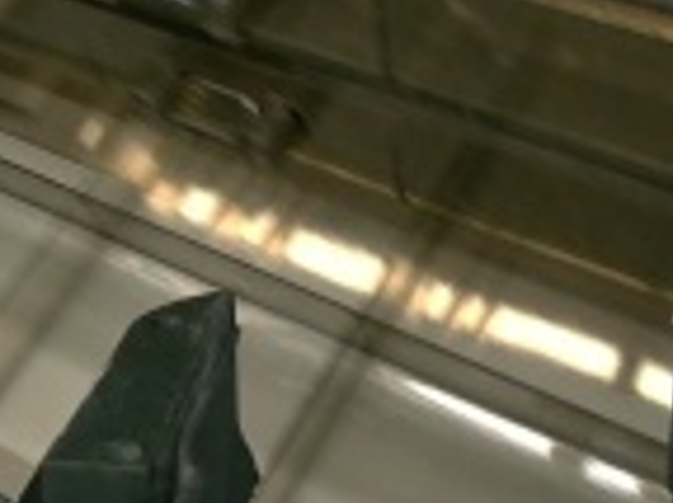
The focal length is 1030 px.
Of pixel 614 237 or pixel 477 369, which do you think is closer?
pixel 614 237

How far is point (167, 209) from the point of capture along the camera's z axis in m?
0.249

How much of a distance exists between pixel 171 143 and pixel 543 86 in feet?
0.430

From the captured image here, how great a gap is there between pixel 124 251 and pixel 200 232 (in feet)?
0.060

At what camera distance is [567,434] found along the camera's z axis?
204 mm

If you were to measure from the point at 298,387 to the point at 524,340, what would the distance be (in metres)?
0.049

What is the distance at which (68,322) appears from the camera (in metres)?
0.235

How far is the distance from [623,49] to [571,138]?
0.021 m

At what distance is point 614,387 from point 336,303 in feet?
0.206

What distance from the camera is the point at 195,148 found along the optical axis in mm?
258

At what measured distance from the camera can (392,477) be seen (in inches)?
8.06

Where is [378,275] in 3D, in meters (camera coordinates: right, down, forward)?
(0.010, 0.006, 0.231)

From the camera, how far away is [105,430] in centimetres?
7.6

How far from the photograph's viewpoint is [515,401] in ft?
0.689

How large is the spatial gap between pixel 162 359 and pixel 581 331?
5.71 inches

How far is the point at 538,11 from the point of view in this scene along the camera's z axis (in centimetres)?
13.9

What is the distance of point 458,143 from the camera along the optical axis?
6.72 inches

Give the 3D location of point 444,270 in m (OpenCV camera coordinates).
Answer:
(0.024, 0.004, 0.229)

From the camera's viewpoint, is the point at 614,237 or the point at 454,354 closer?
the point at 614,237

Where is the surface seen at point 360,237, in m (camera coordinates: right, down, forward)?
(0.006, -0.003, 0.237)
